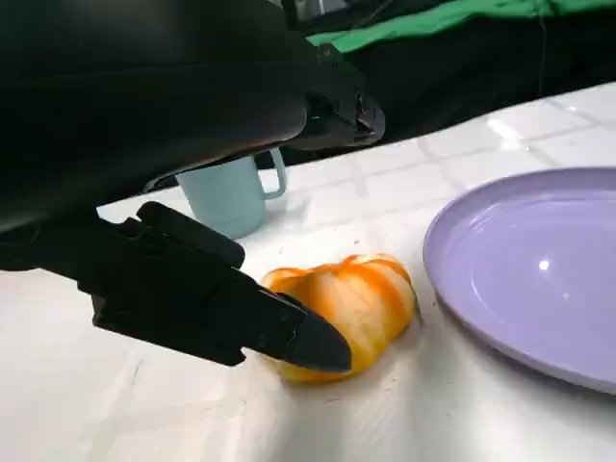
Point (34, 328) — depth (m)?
0.326 m, roughly.

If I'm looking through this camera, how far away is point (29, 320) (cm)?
Roughly 33.9 cm.

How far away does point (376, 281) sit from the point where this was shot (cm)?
21.5 cm or so.

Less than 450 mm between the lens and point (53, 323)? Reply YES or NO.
YES.

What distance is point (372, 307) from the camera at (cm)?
The depth is 20.6 cm.

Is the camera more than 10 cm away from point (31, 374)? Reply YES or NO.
YES.

